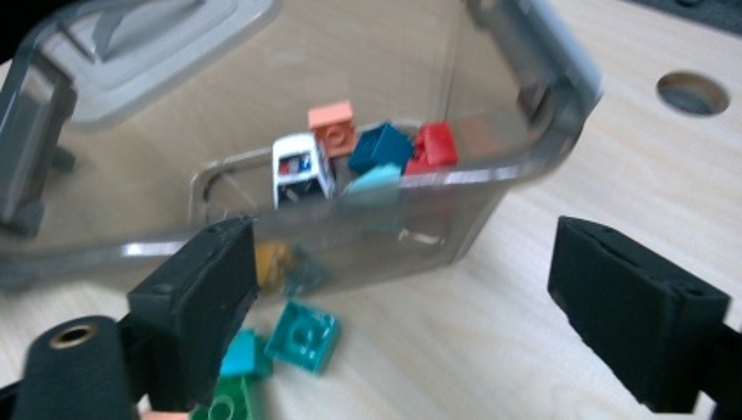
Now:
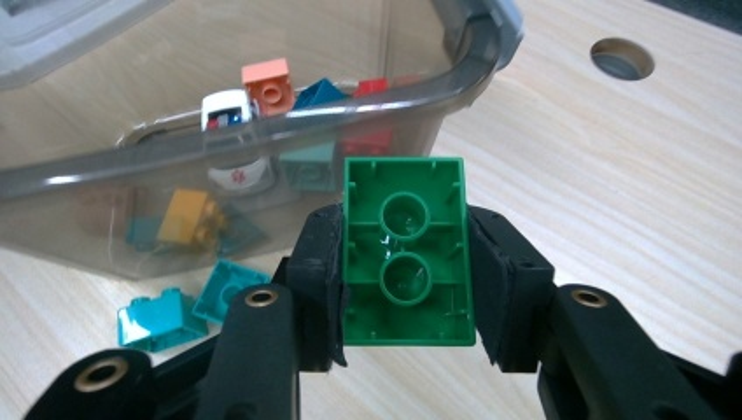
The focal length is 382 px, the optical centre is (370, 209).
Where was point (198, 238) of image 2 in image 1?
[270, 280]
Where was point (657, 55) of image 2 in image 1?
[733, 89]
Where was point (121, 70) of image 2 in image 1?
[195, 111]
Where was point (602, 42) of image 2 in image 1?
[670, 76]
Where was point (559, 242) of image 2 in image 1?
hidden
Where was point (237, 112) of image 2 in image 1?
[305, 156]
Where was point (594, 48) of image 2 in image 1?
[660, 82]
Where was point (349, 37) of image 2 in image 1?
[410, 80]
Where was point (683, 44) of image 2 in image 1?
out of view
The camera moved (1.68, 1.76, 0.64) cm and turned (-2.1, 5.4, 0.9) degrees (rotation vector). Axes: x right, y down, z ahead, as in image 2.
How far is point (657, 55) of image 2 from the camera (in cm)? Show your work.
Same point in image 1: (733, 89)
Lens distortion: small
With the camera's turn undone = (733, 89) rotated by (2.1, -5.4, -0.9) degrees = (672, 79)
Disparity in y = 79 - 55 = 24 px
Pixels from centre = 79 - 209 = -130 px
Depth = (focal length * move down - pixels from centre * move ahead) / disparity = (382 * 1.76 - (-130) * 0.64) / 24 = (672.32 - (-83.2)) / 24 = 755.52 / 24 = 31.5 cm
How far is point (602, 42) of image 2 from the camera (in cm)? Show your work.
Same point in image 1: (670, 76)
Lens distortion: small
With the camera's turn undone = (670, 76) rotated by (2.1, -5.4, -0.9) degrees = (617, 65)
Disparity in y = 65 - 42 = 23 px
Pixels from centre = 65 - 209 = -144 px
Depth = (focal length * move down - pixels from centre * move ahead) / disparity = (382 * 1.76 - (-144) * 0.64) / 23 = (672.32 - (-92.16)) / 23 = 764.48 / 23 = 33.2 cm
